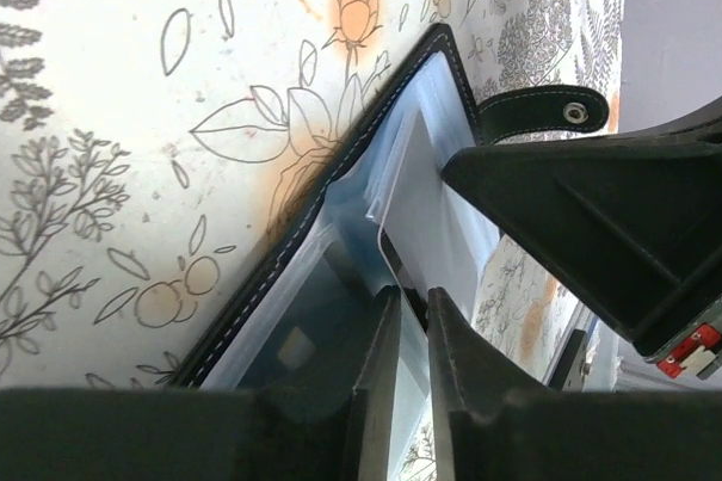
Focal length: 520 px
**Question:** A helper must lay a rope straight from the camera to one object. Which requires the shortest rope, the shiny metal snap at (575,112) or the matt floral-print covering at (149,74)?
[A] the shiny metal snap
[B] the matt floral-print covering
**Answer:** [B]

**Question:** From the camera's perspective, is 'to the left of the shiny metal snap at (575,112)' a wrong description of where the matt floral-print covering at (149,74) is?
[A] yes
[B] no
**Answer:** [B]

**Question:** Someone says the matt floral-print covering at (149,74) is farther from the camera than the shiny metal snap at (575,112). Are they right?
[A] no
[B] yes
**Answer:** [A]

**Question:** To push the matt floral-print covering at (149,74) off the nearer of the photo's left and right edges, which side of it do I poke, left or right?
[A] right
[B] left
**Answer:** [A]

